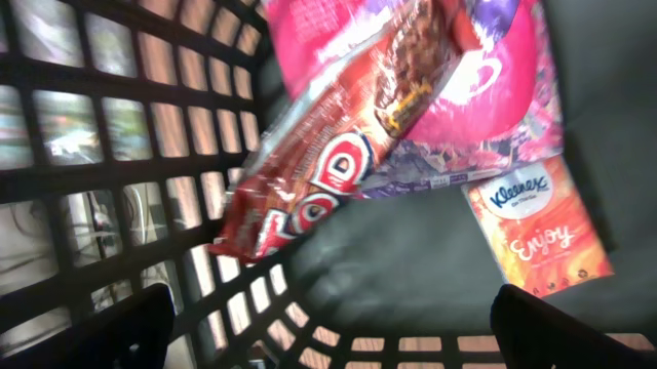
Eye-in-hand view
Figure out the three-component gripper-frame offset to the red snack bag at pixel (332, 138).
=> Right: 0.1 cm, up: 2.1 cm, forward: 8.6 cm.
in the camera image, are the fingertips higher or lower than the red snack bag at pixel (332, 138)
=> Lower.
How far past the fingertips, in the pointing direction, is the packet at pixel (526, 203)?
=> Around 8.5 cm.
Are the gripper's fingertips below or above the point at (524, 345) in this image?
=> Above.
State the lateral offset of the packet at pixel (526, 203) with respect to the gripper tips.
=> Right: 10.5 cm.
